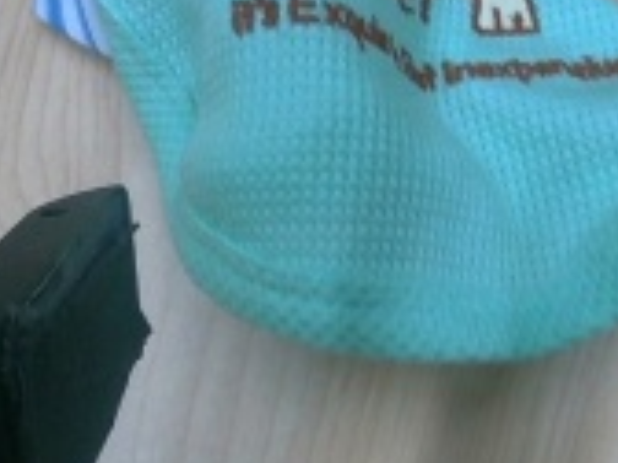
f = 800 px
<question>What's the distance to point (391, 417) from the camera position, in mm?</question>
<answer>Around 169 mm.</answer>
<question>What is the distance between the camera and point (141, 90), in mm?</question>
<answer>Around 183 mm.</answer>
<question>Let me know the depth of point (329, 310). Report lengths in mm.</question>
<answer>Around 140 mm.</answer>
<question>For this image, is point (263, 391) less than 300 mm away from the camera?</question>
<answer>Yes.</answer>
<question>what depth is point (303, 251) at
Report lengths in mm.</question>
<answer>Around 140 mm.</answer>
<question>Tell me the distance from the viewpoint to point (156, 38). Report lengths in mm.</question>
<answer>Around 180 mm.</answer>
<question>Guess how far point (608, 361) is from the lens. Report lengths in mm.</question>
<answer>Around 162 mm.</answer>
